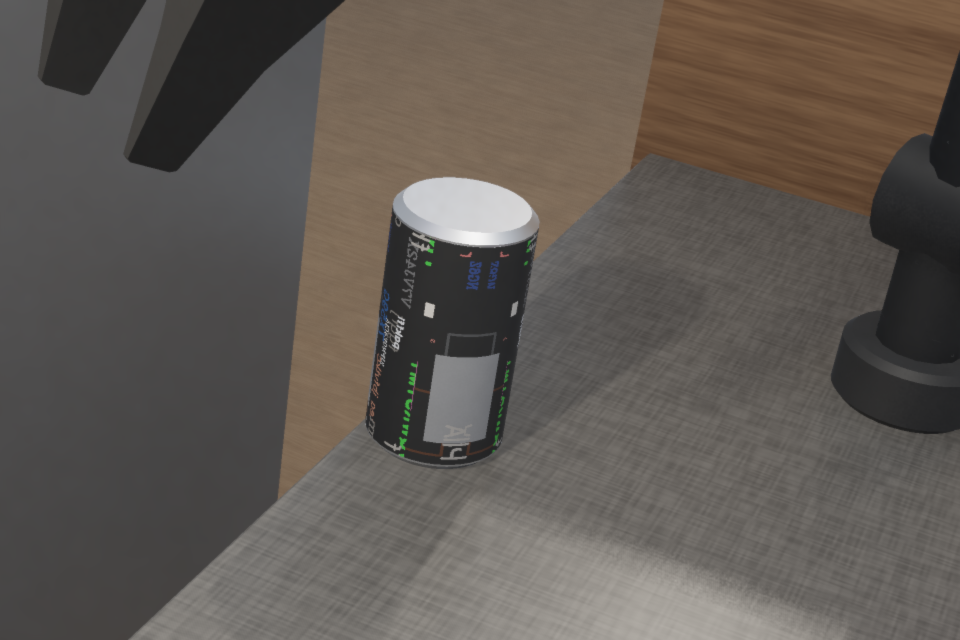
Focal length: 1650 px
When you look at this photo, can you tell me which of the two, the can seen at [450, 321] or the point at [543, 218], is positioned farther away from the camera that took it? That's the point at [543, 218].
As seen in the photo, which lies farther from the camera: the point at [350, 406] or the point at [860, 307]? That's the point at [350, 406].
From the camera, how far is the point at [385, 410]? 76.0 centimeters, roughly.
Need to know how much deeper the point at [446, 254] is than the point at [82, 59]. About 28.6 centimeters.
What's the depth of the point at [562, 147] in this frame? It's about 348.4 centimeters away.
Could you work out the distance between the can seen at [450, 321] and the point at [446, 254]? 3.2 centimeters or so.
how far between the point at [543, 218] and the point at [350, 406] approx 83.3 centimeters
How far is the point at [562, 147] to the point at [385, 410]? Around 276.2 centimeters, point to point.
